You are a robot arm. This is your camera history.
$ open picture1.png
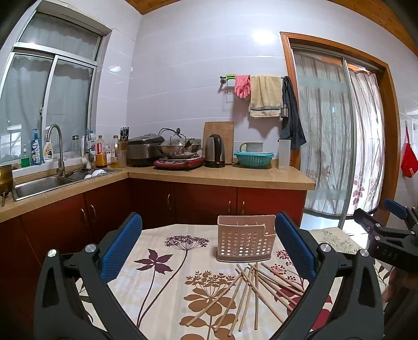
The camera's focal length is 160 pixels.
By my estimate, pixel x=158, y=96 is 58 inches from the camera.
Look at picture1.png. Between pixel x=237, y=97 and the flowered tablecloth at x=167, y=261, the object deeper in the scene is pixel x=237, y=97.
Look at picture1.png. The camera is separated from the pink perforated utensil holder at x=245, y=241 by 17 inches.
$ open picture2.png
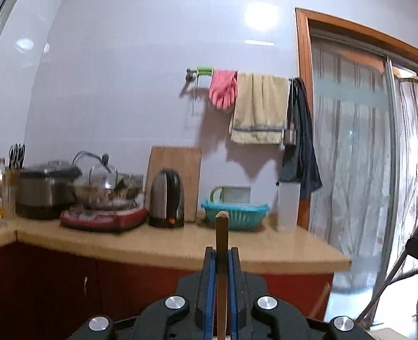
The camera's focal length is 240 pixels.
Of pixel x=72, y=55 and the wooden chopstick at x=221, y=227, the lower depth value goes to the wooden chopstick at x=221, y=227.
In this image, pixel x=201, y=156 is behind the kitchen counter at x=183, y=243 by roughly 19 inches.
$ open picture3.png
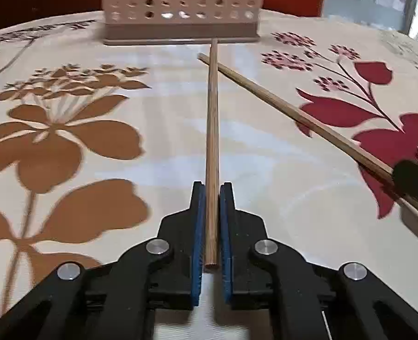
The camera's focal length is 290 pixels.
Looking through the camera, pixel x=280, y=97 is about 8 inches away.
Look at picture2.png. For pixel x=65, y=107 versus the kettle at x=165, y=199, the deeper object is pixel x=65, y=107.
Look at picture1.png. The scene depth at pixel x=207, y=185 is 34 inches.
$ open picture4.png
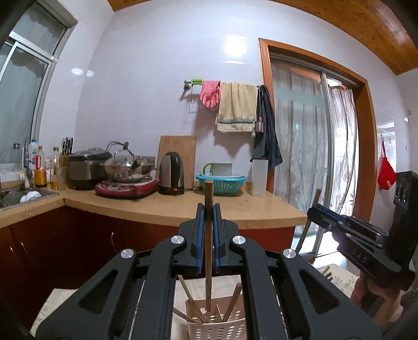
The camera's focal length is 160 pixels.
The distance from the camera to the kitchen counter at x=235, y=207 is 27 inches.
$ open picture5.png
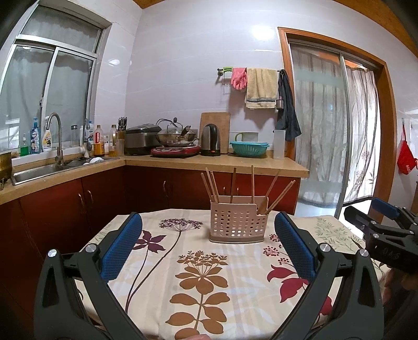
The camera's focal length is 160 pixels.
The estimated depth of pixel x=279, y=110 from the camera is 46 inches.
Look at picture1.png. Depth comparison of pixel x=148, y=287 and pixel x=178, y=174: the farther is pixel x=178, y=174.
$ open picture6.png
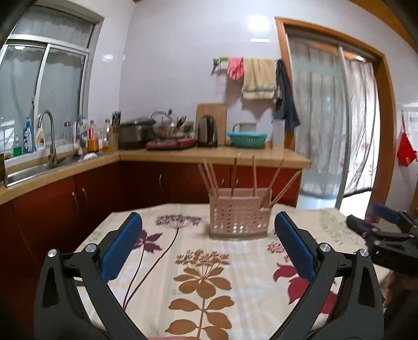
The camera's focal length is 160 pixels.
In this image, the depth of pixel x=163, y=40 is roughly 48 inches.
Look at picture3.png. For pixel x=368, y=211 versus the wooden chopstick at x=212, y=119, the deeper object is the wooden chopstick at x=212, y=119.
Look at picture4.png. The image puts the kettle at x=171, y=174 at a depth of 32 inches.
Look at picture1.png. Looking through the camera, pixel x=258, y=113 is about 46 inches away.
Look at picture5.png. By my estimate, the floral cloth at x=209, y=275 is 14 inches from the camera.
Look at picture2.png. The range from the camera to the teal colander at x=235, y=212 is 36 inches.
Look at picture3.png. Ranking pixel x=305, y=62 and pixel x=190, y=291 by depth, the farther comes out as pixel x=305, y=62.
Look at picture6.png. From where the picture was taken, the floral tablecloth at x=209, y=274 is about 13 inches away.
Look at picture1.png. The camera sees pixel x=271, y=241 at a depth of 17 inches.
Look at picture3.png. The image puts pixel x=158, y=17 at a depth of 10 inches.
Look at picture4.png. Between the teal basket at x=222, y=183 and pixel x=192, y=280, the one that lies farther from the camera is the teal basket at x=222, y=183.
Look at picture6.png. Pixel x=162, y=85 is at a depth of 53 inches.
